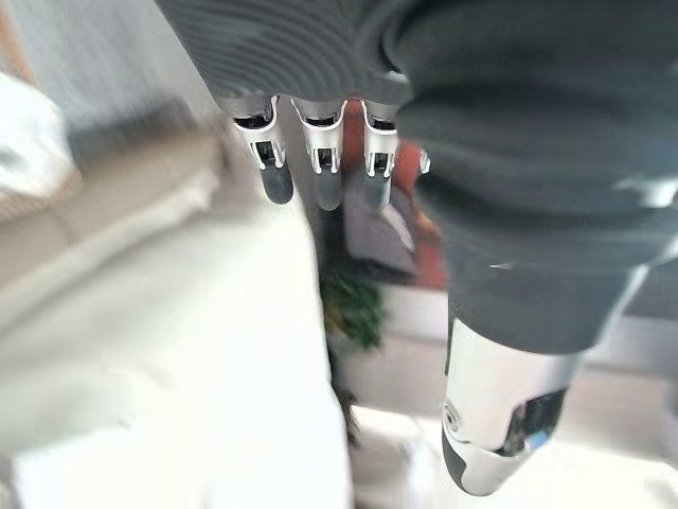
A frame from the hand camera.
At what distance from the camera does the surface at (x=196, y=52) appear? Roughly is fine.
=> Somewhere near 7 centimetres.
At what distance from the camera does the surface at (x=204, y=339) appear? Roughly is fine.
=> Somewhere near 48 centimetres.
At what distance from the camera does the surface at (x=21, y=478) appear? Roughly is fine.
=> Somewhere near 27 centimetres.
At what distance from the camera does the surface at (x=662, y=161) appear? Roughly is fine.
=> Somewhere near 5 centimetres.
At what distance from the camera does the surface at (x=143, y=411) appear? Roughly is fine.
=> Somewhere near 37 centimetres.
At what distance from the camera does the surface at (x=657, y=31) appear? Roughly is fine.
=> Somewhere near 4 centimetres.
